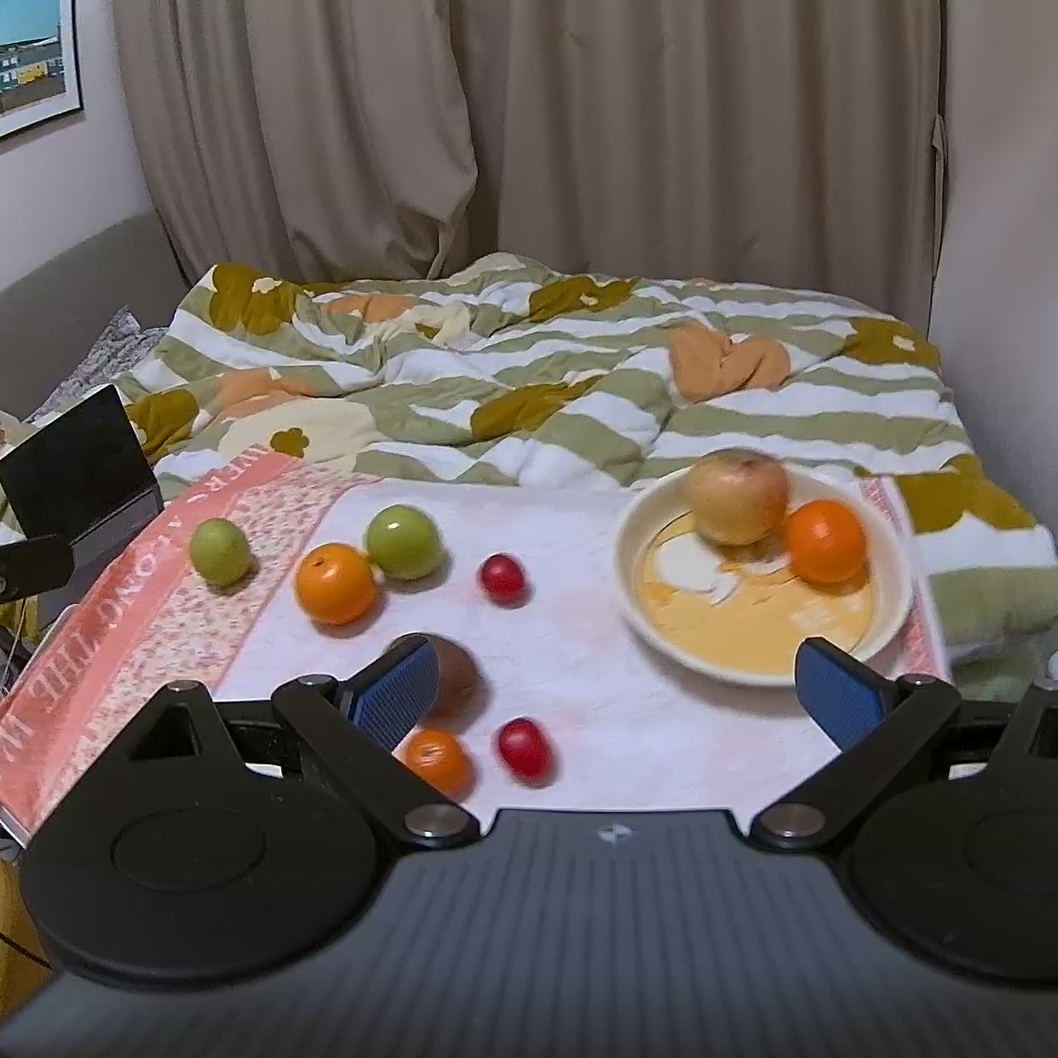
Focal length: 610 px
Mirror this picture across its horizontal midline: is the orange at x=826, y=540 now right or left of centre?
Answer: right
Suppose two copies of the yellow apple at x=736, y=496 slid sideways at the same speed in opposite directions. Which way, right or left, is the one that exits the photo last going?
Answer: left
